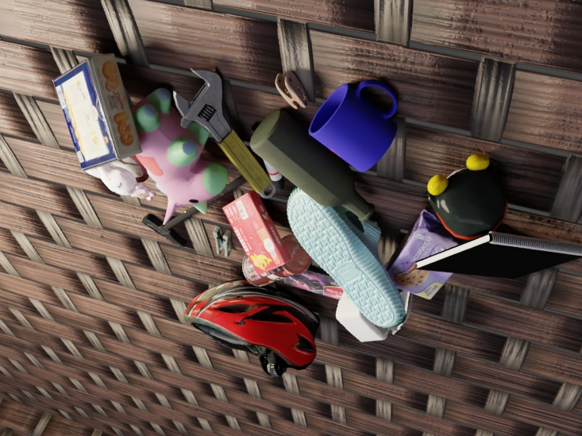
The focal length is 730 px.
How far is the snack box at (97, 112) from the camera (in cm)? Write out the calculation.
Opposite edges: (86, 59), (120, 160)
Actual size ~ 15.5 cm
Apparent size = sqrt((120 - 86)**2 + (160 - 59)**2) = 107 px
Depth = focal length * actual size / apparent size = 730 * 15.5 / 107 = 105.7 cm
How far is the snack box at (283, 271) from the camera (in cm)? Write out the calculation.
Opposite edges: (245, 279), (303, 248)
Actual size ~ 11.7 cm
Apparent size = sqrt((303 - 245)**2 + (279 - 248)**2) = 66 px
Depth = focal length * actual size / apparent size = 730 * 11.7 / 66 = 129.4 cm
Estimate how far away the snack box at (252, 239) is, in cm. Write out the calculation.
Opposite edges: (237, 197), (275, 269)
Actual size ~ 13.7 cm
Apparent size = sqrt((275 - 237)**2 + (269 - 197)**2) = 81 px
Depth = focal length * actual size / apparent size = 730 * 13.7 / 81 = 123.5 cm
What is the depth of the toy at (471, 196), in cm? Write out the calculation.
Opposite edges: (438, 174), (474, 238)
Actual size ~ 10.0 cm
Apparent size = sqrt((474 - 438)**2 + (238 - 174)**2) = 73 px
Depth = focal length * actual size / apparent size = 730 * 10.0 / 73 = 100.0 cm
